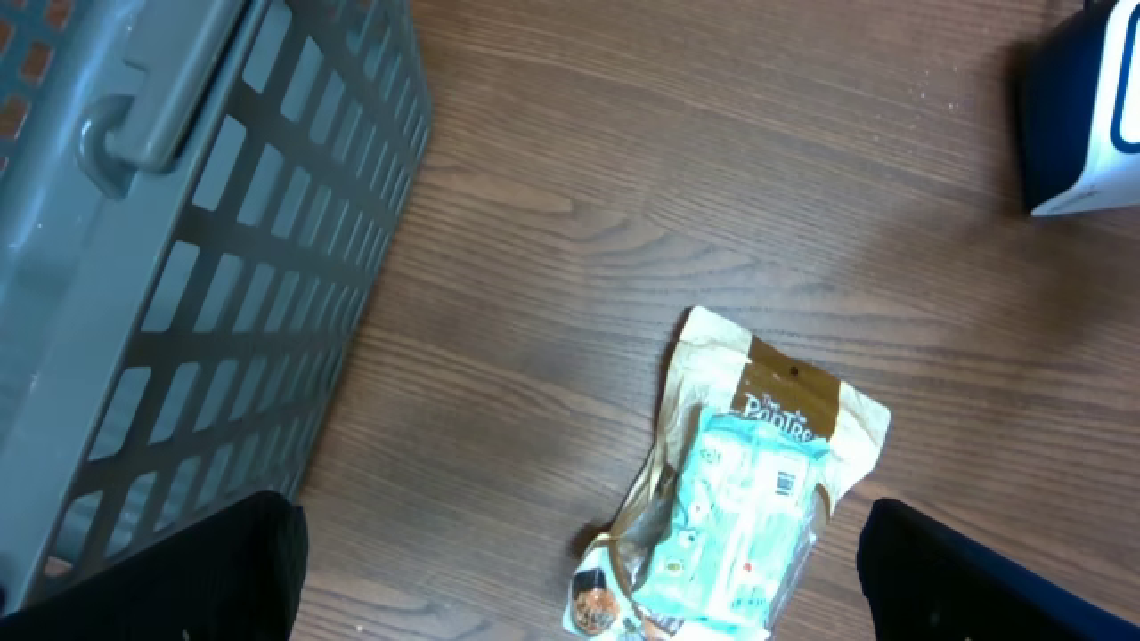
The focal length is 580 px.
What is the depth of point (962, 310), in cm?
39.5
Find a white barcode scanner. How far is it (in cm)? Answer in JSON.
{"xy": [1078, 97], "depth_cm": 34.2}
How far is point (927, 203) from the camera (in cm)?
39.8
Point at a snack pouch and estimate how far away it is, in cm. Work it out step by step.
Location: (770, 430)
Opposite edges: (641, 471), (811, 546)
Size in pixels = √((811 − 641)² + (546 − 471)²) = 186 px
Physical size ≈ 11.1 cm
Distance from the camera = focal length × physical size ÷ size in pixels = 580 × 11.1 ÷ 186 = 34.6 cm
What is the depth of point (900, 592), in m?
0.085
